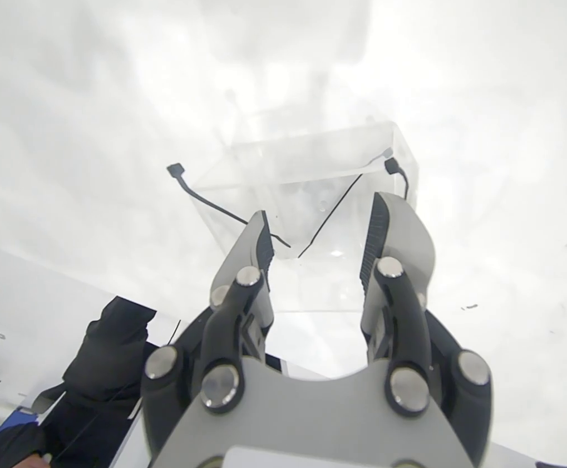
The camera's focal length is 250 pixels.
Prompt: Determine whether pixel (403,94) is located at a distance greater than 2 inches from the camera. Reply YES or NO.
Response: YES

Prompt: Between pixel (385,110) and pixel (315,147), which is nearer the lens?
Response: pixel (385,110)

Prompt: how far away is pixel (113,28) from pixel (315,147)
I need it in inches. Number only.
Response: 4.0

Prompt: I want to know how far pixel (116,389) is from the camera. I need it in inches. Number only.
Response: 35.0

